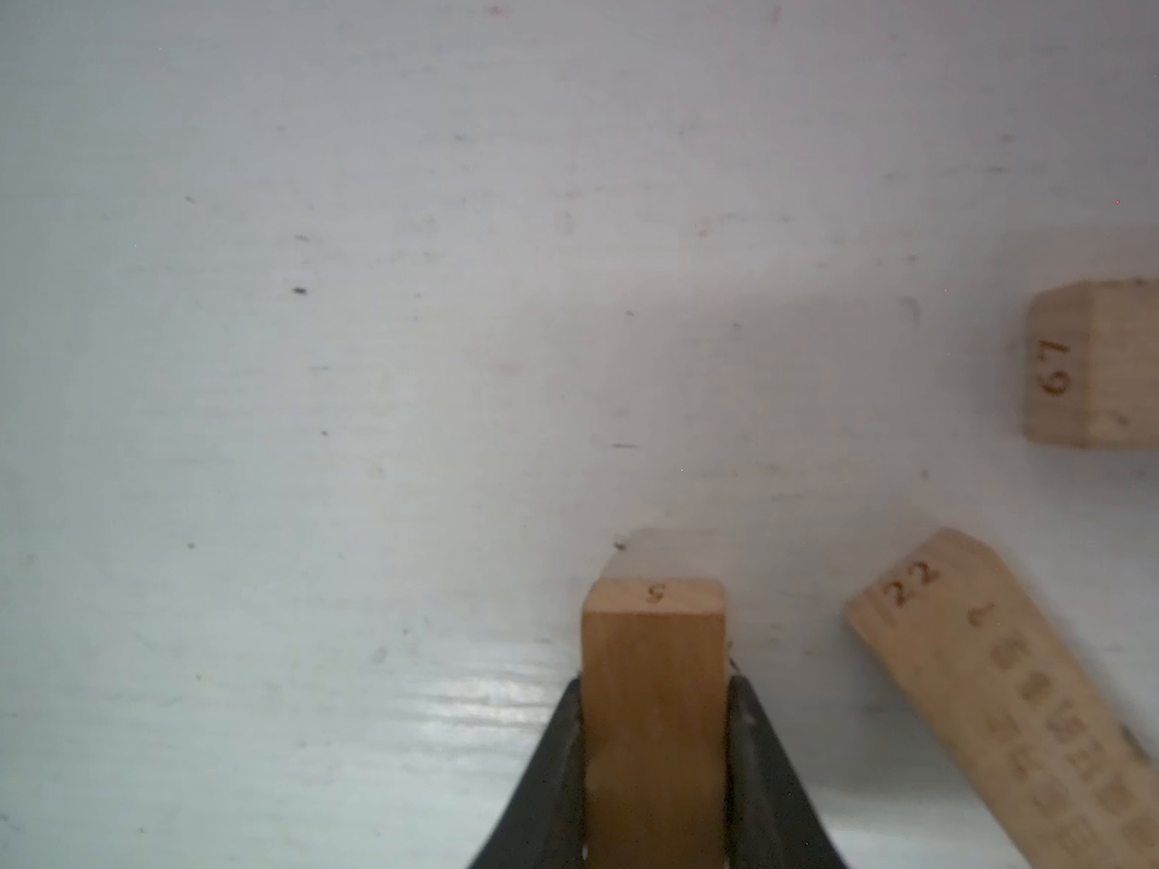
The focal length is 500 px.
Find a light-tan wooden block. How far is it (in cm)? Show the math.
Location: (949, 622)
Opposite edges: (971, 781), (1095, 689)
Span in the image = √((1095 − 971)² + (781 − 689)²) = 154 px
Actual span ≈ 2.5 cm
Depth = focal length × actual span / span in the image = 500 × 2.5 / 154 = 8.1 cm
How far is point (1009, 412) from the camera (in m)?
0.089
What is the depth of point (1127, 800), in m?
0.083
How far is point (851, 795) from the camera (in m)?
0.101
